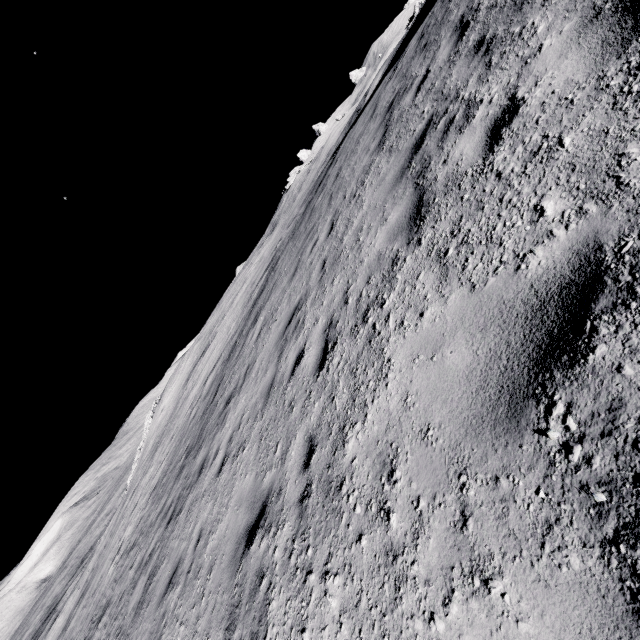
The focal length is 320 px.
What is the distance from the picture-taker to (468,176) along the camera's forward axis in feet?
10.6

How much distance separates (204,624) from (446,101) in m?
7.91

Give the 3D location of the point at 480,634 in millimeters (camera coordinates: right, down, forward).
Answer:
(748, 1466, 1491)

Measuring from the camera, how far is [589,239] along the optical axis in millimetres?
1855

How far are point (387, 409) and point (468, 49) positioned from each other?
17.8ft

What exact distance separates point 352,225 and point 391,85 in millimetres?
6290

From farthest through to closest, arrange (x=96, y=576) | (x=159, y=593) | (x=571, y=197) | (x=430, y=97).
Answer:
1. (x=96, y=576)
2. (x=159, y=593)
3. (x=430, y=97)
4. (x=571, y=197)

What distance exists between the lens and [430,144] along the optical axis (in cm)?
447

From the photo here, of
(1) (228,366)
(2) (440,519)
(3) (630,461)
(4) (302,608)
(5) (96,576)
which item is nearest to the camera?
(3) (630,461)

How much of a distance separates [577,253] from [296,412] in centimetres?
365

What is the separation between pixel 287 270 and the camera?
11.0 metres

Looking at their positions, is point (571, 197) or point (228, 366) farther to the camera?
point (228, 366)

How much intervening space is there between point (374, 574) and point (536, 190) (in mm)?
2952

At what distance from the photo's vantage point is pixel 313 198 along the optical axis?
47.6 feet

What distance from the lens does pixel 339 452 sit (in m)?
3.13

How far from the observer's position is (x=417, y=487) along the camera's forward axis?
2.15 m

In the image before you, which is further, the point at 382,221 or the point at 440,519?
the point at 382,221

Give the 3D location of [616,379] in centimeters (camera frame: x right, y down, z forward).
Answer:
(135, 27, 146)

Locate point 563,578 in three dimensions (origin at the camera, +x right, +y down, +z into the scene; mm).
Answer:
(1008, 1071, 1325)

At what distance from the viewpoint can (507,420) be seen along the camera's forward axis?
182 cm

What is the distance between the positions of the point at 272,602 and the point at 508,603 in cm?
247

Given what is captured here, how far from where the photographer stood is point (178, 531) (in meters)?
7.70

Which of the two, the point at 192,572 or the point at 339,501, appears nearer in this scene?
the point at 339,501
